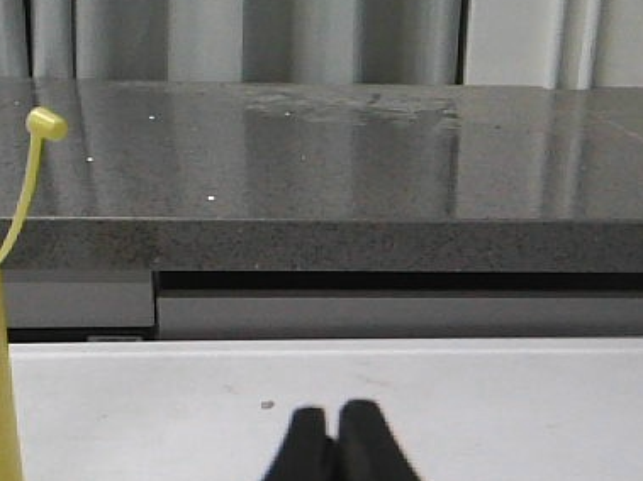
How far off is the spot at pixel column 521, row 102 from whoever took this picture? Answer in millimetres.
1067 mm.
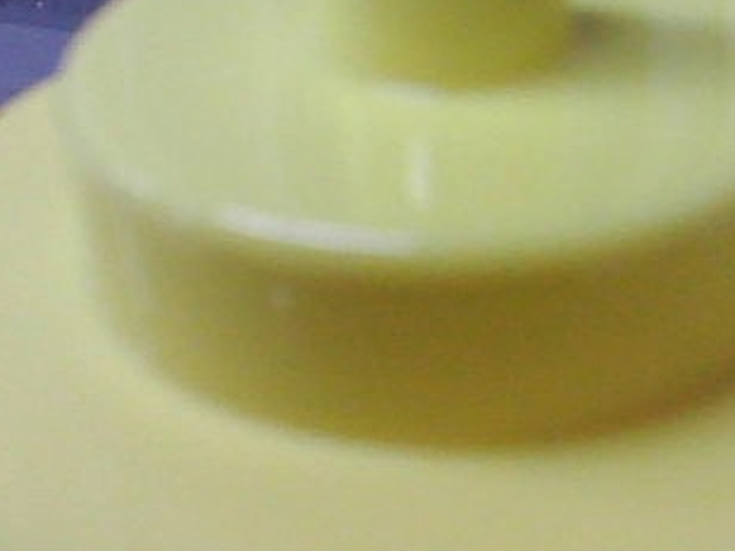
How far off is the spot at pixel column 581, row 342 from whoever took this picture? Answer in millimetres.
54 mm.
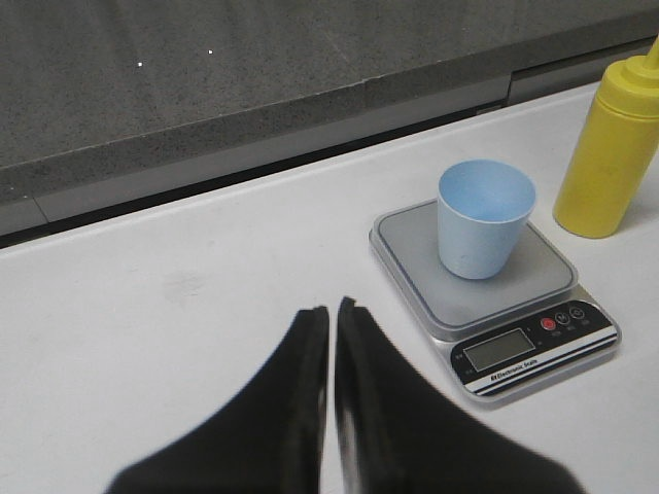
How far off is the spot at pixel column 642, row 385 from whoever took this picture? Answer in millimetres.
401 mm.
